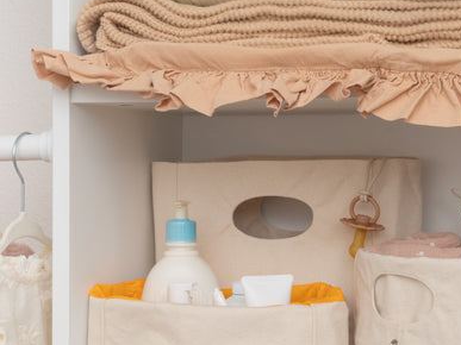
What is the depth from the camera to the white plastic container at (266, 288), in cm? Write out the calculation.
Edge pixels: (241, 284), (293, 281)
True span parallel to the image plane ≈ 5.6 cm
Apparent span = √((293 − 241)² + (284 − 281)²) = 52 px
Focal length ≈ 1440 px
Depth = focal length × true span / apparent span = 1440 × 5.6 / 52 = 155.1 cm
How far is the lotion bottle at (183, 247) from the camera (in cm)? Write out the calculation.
Edge pixels: (180, 201), (180, 301)
True span parallel to the image plane ≈ 11.0 cm
Apparent span = 301 − 201 = 100 px
Depth = focal length × true span / apparent span = 1440 × 11.0 / 100 = 158.4 cm
